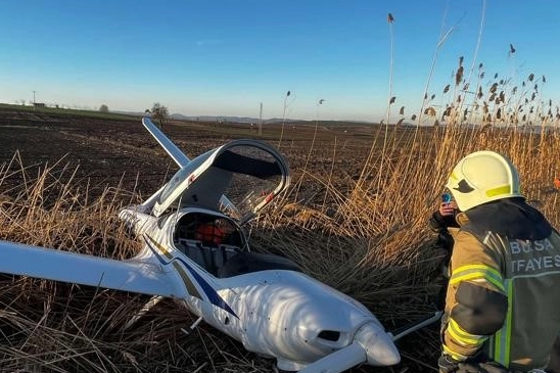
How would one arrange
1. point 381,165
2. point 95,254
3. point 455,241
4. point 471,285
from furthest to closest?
point 381,165, point 95,254, point 455,241, point 471,285

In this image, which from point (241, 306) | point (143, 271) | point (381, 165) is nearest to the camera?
point (241, 306)

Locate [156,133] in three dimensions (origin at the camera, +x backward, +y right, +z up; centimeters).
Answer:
(-715, -206, 86)

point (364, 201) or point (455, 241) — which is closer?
point (455, 241)

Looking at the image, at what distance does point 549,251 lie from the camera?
7.32ft

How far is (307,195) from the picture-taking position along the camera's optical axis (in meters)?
8.02

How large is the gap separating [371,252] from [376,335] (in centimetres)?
226

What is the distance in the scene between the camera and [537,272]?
2155 mm

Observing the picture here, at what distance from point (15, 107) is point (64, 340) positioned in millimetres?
72361

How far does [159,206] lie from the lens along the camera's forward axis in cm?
454

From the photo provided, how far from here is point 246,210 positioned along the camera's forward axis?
5049mm

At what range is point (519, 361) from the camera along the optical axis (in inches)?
85.1

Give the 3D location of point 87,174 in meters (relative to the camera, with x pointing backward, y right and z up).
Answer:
(-13.27, -6.12, 0.39)

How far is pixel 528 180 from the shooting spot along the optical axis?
21.9 ft

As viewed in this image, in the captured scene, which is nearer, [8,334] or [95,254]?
[8,334]

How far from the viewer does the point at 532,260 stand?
215 centimetres

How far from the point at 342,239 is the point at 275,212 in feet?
4.28

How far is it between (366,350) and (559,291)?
1.05m

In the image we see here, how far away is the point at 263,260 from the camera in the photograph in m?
3.55

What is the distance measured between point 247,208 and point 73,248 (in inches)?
82.2

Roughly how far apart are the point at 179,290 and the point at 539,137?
6308mm

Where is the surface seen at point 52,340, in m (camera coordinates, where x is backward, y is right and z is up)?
(-3.11, -1.80, -1.21)

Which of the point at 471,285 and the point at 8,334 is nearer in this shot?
the point at 471,285
